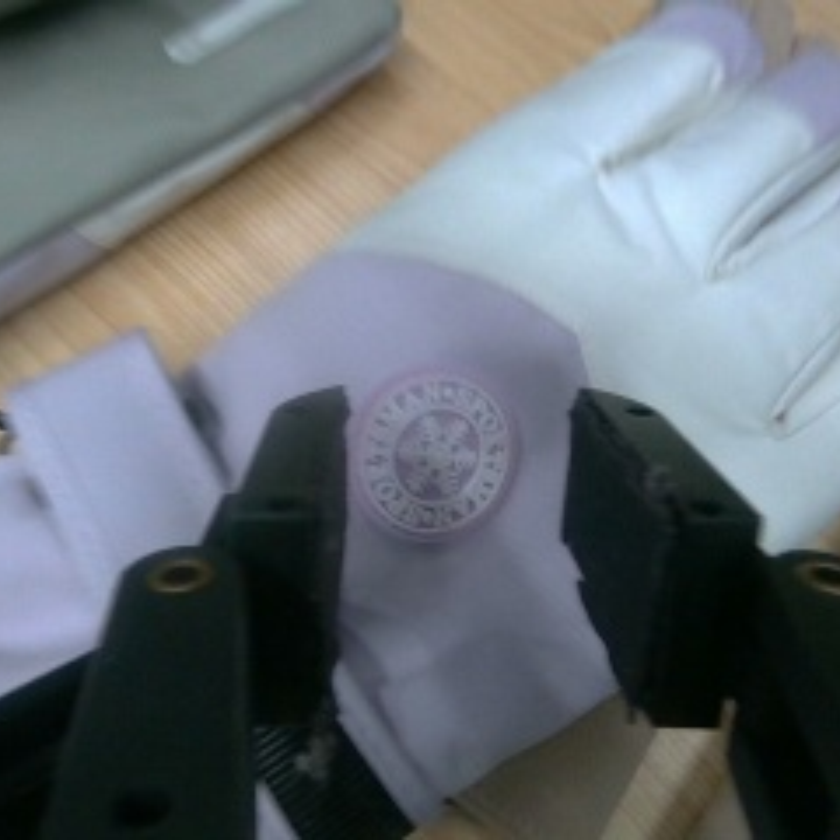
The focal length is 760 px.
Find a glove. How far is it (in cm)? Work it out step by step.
Pixel: (649, 246)
Edges: (283, 294), (543, 737)
Apparent size = sqrt((543 - 283)^2 + (737 - 294)^2) = 514 px
Real size ≈ 9.0 cm
Distance = focal length * real size / apparent size = 760 * 9.0 / 514 = 13.3 cm
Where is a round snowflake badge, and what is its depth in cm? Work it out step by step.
Pixel: (432, 442)
Edges: (434, 372), (434, 537)
Apparent size = 537 - 372 = 165 px
Real size ≈ 2.7 cm
Distance = focal length * real size / apparent size = 760 * 2.7 / 165 = 12.4 cm
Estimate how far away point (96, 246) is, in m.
0.176
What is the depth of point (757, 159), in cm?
14.8
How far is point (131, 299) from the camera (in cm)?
18.7
